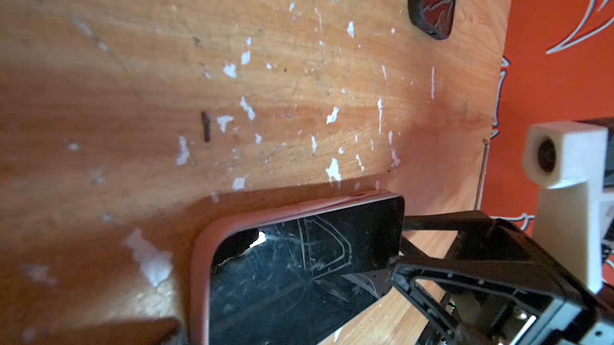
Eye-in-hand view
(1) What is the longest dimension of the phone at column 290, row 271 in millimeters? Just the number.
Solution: 128
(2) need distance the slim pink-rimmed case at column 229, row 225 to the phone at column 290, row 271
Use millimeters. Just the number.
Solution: 38
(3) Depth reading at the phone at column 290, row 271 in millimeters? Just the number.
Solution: 119
